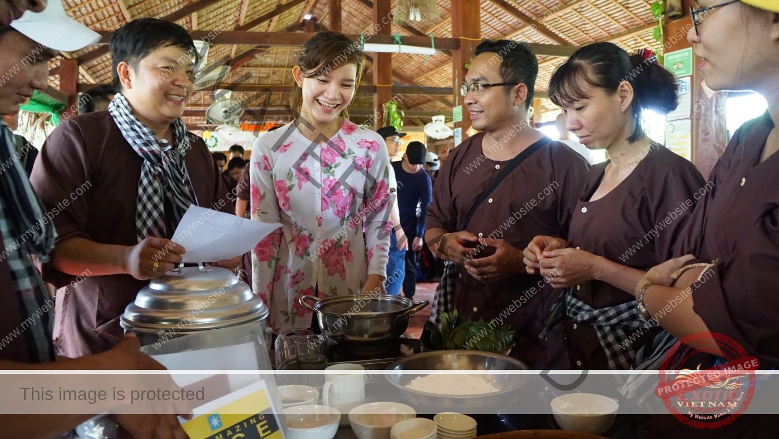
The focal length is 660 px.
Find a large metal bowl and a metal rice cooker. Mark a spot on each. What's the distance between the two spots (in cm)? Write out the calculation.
Large metal bowl: at (464, 366), depth: about 179.9 cm
Metal rice cooker: at (194, 306), depth: about 139.4 cm
Gap across the image: about 65.1 cm
Depth gap = 179.9 - 139.4 = 40.5 cm
Straight-line distance = sqrt(gap across the image^2 + depth gap^2) = sqrt(65.1^2 + 40.5^2) = 76.7 cm
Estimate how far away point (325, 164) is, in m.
2.671
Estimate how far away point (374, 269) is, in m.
2.678
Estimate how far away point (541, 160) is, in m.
2.612
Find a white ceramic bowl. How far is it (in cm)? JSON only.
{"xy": [584, 411], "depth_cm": 150.4}
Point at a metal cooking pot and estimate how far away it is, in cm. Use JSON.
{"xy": [363, 316], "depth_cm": 187.4}
